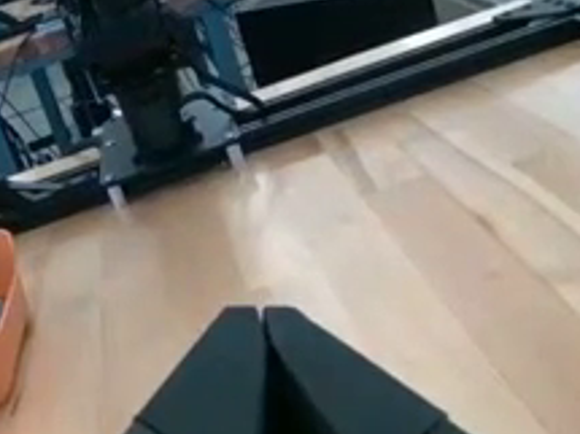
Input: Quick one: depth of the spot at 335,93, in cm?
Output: 79.6
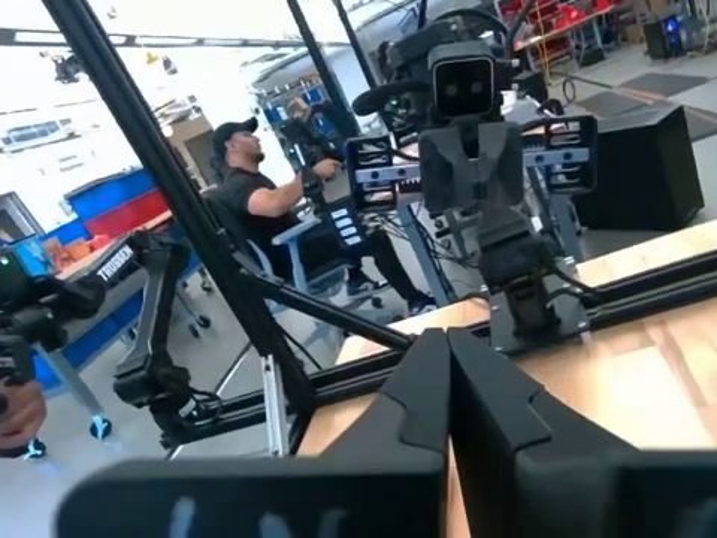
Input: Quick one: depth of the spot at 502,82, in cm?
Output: 36.2
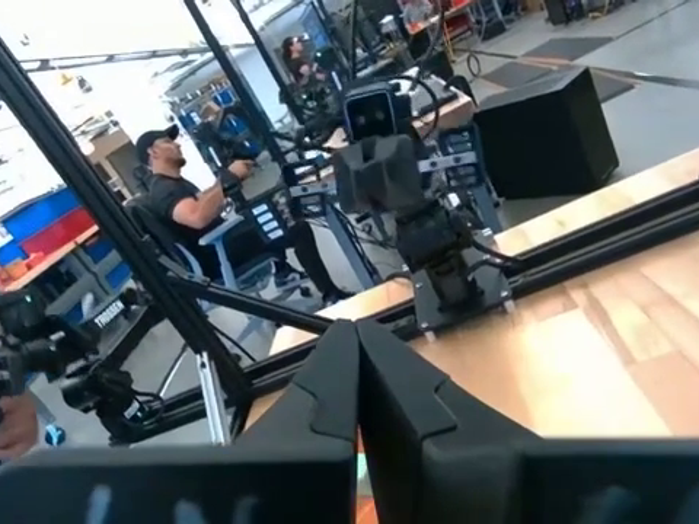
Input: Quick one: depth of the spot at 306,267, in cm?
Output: 209.5
